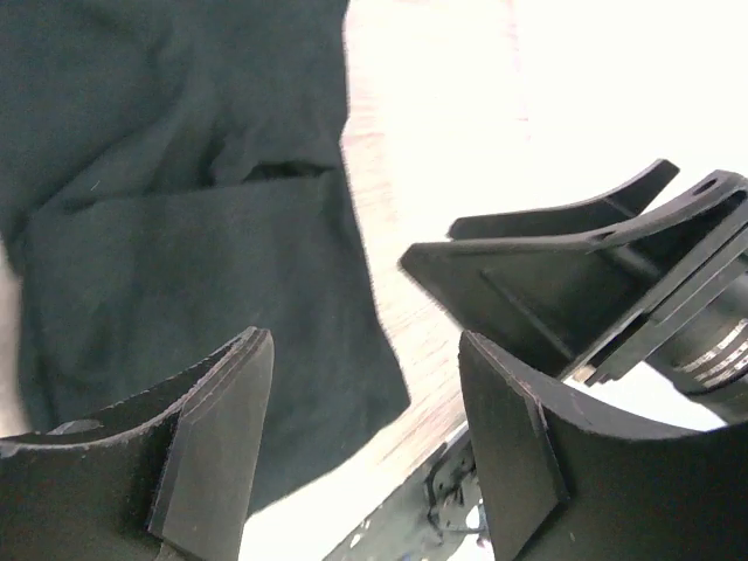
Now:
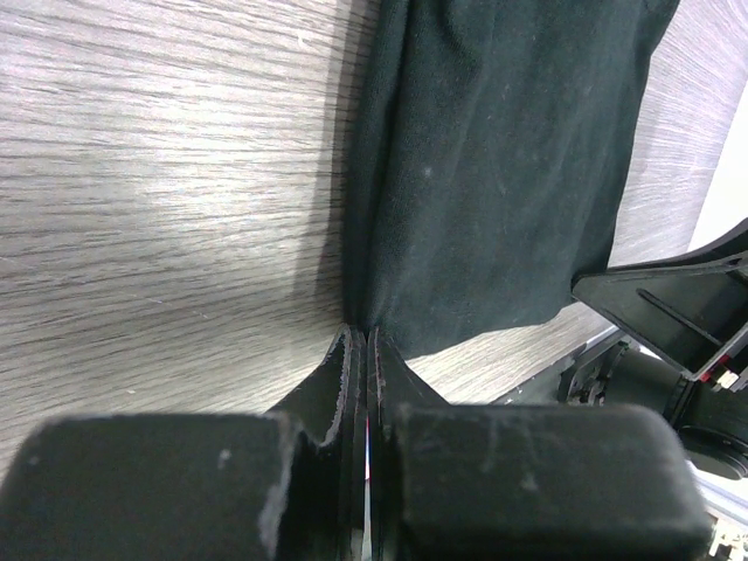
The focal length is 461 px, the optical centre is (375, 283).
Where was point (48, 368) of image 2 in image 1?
out of view
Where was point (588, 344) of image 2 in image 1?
[448, 442]
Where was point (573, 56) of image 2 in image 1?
[249, 295]
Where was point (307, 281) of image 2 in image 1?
out of view
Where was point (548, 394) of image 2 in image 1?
[415, 509]
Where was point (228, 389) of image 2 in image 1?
out of view
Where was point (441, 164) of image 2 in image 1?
hidden
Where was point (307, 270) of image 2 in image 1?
out of view
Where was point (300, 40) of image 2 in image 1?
out of view
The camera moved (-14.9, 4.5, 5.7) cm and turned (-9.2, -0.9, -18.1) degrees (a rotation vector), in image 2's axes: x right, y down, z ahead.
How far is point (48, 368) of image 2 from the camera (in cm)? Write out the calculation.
Same point in image 1: out of view, so can't triangulate
Depth ≈ 10.2 cm
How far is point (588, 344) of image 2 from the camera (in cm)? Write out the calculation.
Same point in image 1: (448, 442)
Lens distortion: small
Corrected for the turn = (448, 442) rotated by (9.2, 0.9, 18.1) degrees = (412, 379)
Parallax in x = 412 - 588 = -176 px
Pixels from centre = 412 - 375 = 37 px
Depth = (focal length * move right - pixels from centre * move ahead) / parallax = (461 * (-14.9) - 37 * 5.7) / (-176) = (-6868.9 - 210.9) / (-176) = -7079.8 / (-176) = 40.2 cm
